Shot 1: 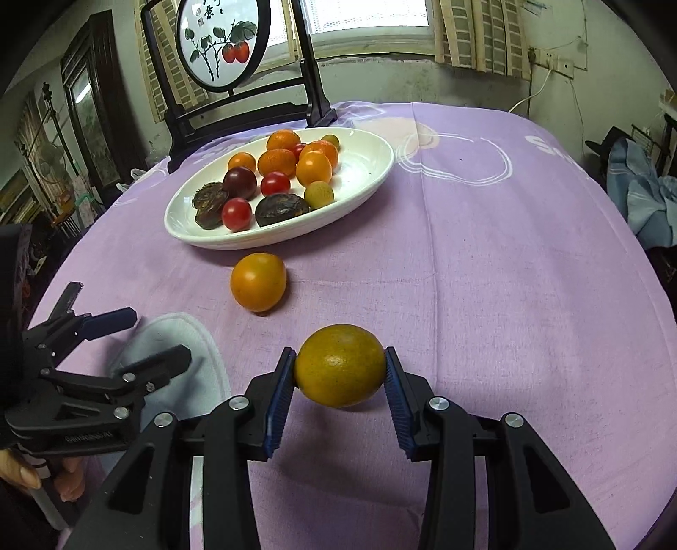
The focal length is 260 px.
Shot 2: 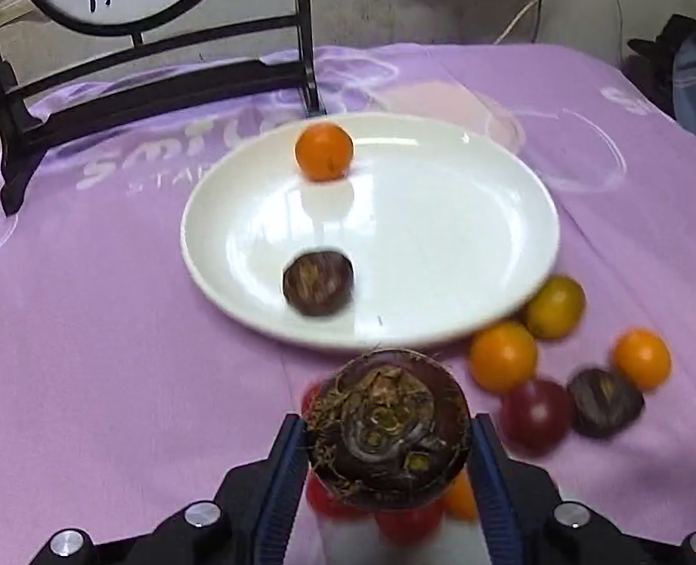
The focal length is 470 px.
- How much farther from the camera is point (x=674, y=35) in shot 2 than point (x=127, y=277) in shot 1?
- 0.623 meters.
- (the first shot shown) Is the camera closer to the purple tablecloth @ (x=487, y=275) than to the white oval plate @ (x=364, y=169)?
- Yes.
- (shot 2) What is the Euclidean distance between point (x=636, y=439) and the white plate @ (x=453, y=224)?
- 0.193 meters.
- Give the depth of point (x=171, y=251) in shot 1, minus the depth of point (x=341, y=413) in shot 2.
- 0.132 meters.
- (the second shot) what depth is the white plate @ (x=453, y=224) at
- 0.329 meters.
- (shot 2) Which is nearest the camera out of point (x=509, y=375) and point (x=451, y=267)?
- Point (x=509, y=375).
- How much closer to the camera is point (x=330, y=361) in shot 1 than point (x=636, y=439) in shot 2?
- 0.110 meters.
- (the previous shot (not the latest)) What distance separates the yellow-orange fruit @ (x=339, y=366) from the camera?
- 0.099 meters.
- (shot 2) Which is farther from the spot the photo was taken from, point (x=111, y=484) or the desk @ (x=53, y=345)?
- The desk @ (x=53, y=345).
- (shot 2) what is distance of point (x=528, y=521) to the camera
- 0.072 meters.
